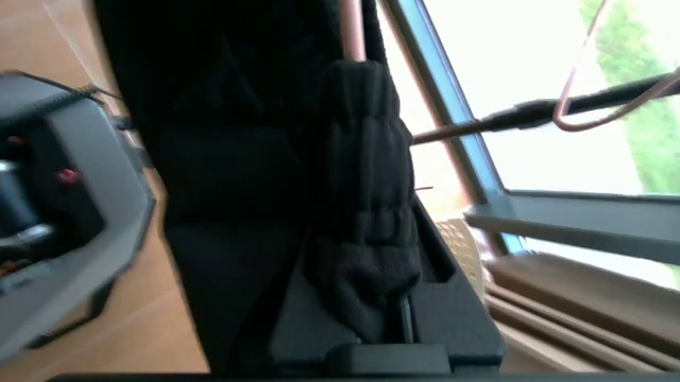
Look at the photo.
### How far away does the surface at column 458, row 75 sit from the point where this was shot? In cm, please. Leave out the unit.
124.5

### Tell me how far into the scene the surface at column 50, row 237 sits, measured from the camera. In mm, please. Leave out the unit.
761

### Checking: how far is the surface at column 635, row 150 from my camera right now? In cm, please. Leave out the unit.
83.2

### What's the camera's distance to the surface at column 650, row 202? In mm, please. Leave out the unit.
826

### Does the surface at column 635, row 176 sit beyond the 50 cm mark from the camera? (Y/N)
Y

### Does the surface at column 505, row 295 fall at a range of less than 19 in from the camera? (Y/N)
N

